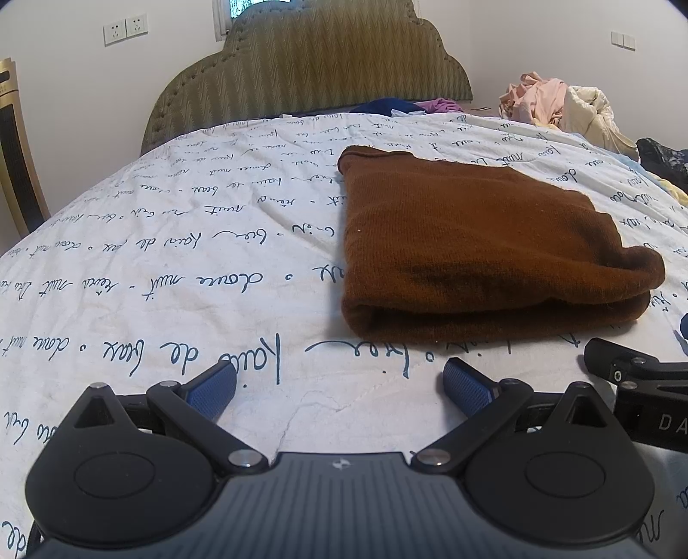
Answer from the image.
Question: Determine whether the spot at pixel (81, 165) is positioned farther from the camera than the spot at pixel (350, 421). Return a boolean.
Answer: True

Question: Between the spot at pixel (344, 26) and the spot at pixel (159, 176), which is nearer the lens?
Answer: The spot at pixel (159, 176)

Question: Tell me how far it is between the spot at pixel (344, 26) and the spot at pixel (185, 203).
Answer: 144.6 cm

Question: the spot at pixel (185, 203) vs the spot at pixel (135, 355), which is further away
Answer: The spot at pixel (185, 203)

